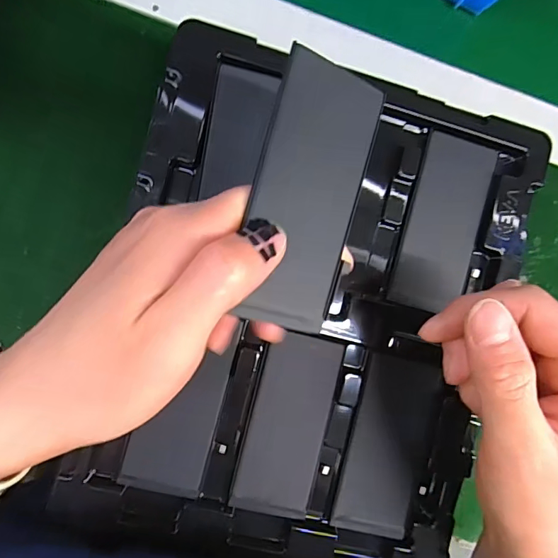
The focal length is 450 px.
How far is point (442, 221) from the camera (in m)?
0.253
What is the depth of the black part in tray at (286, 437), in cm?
24.6
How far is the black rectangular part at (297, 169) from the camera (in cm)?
16.9
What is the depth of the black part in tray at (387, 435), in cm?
25.2
